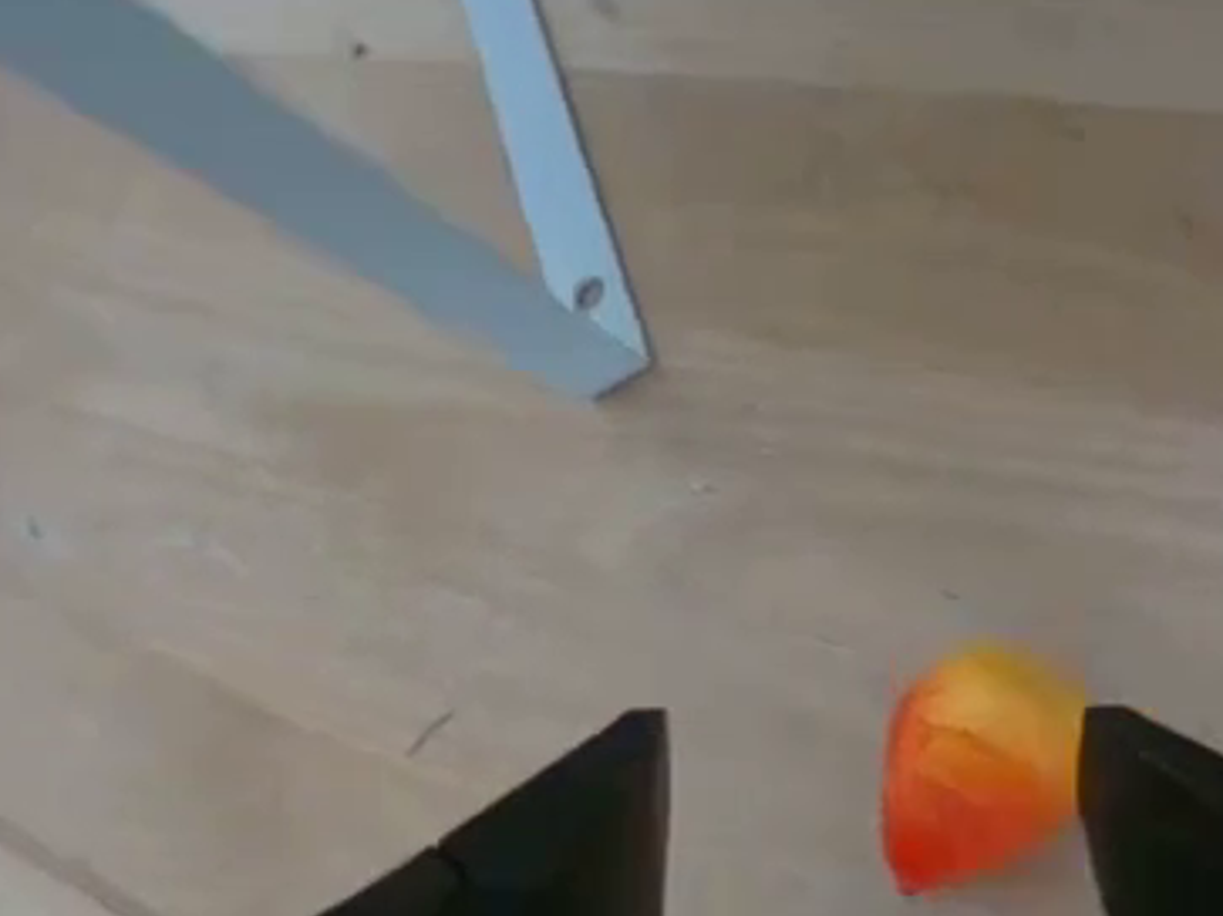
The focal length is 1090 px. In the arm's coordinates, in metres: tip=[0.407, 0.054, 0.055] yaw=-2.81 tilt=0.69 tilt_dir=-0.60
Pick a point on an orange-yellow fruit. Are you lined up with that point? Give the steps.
Orange-yellow fruit: at (988, 715)
Going straight down, the gripper lands at: (970, 755)
Gap right in the picture ≈ 0.003 m
Gap up in the picture ≈ 0.005 m
Picture right, in the arm's axes = (cos(yaw), sin(yaw)) = (cos(-2.81), sin(-2.81)) = (-0.946, -0.326)
Picture up, in the arm's axes = (-sin(yaw), cos(yaw)) = (0.326, -0.946)
Move = gap right · picture right + gap up · picture up = 0.003 · (-0.946, -0.326) + 0.005 · (0.326, -0.946) = (-0.001, -0.006) m
Goal = tip + move = (0.407, 0.054) + (-0.001, -0.006) = (0.406, 0.048) m
Length of the move = √((-0.001)² + (-0.006)²) = 0.006 m
Lined up (within 0.02 m)? 0.006 < 0.02, so yes
